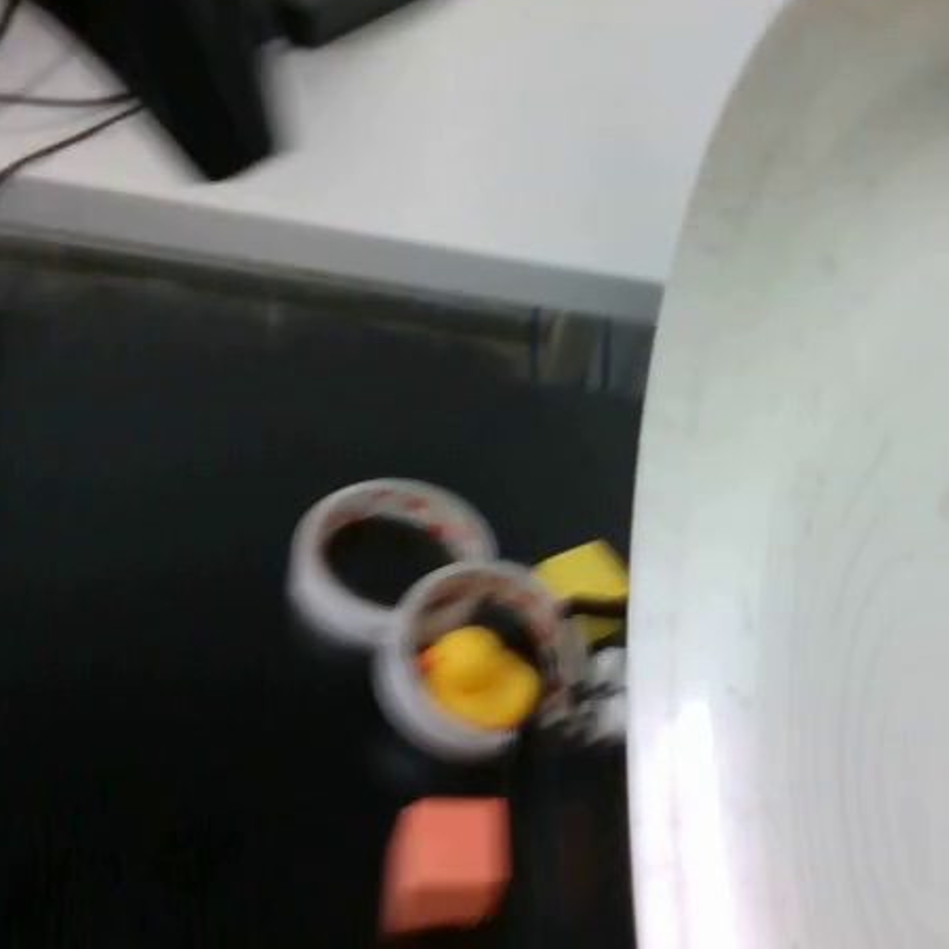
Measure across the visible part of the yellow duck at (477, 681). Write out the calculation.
Real size: about 3.9 cm
Opposite edges: (448, 711), (509, 650)
Apparent size = sqrt((509 - 448)^2 + (711 - 650)^2) = 86 px
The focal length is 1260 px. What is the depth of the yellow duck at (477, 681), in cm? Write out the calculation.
Distance = focal length * real size / apparent size = 1260 * 3.9 / 86 = 57.1 cm
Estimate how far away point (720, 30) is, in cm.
104.9
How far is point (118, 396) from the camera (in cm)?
60.8
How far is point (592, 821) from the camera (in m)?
0.534
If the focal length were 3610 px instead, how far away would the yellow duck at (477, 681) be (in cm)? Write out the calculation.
Distance = focal length * real size / apparent size = 3610 * 3.9 / 86 = 163.7 cm
